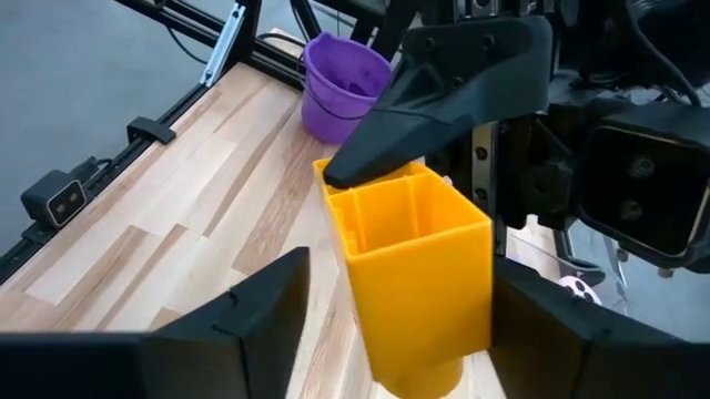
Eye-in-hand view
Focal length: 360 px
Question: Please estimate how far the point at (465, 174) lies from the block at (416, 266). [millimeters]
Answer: 114

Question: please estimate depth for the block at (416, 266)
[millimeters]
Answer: 79

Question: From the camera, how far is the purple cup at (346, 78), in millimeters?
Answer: 665

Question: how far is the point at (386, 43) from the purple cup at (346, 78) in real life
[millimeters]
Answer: 430

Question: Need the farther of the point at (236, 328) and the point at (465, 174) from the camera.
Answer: point at (465, 174)

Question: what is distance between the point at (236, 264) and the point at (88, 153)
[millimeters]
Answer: 1322

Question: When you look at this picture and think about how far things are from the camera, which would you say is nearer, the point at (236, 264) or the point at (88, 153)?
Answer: point at (236, 264)

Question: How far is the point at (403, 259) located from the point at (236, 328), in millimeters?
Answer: 36

